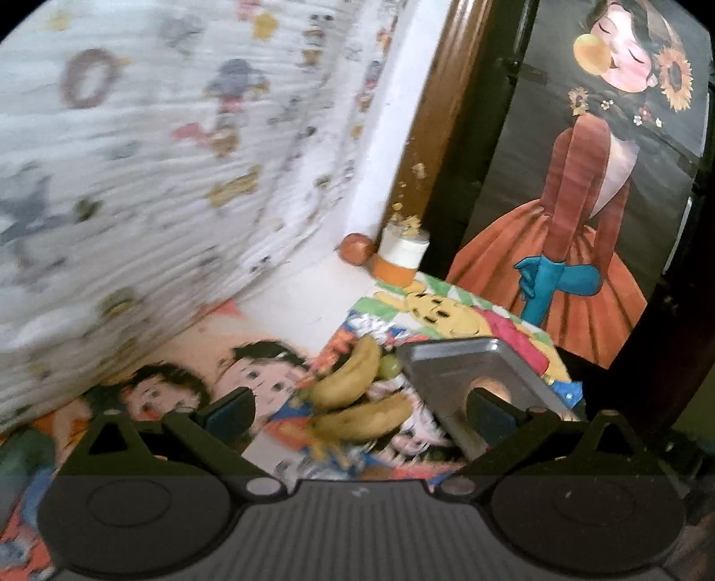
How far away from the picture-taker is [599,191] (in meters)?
0.632

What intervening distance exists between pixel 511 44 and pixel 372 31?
523 mm

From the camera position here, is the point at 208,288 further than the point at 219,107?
Yes

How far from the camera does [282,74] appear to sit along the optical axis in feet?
0.750

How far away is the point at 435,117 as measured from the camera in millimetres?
537

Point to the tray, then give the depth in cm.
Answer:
(452, 358), 42.0 cm

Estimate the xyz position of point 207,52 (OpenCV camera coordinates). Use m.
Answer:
(-0.100, -0.168, 0.150)

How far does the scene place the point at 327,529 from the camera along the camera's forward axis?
0.149ft

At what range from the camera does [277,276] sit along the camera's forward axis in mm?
465

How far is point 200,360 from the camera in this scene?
28.2 centimetres

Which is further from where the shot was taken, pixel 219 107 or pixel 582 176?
pixel 582 176

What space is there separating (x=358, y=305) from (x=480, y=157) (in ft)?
1.734

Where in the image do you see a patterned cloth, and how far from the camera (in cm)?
(134, 178), 15.7 cm

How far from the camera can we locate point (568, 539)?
37mm

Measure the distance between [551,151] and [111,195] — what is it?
85.5 cm

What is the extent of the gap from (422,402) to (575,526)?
300 mm

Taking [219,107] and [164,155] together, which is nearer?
[164,155]

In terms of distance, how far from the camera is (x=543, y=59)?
553mm

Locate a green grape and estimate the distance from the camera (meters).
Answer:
[389, 367], 0.348 meters

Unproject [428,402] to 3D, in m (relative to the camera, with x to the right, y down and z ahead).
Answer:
(0.070, 0.094, 0.323)
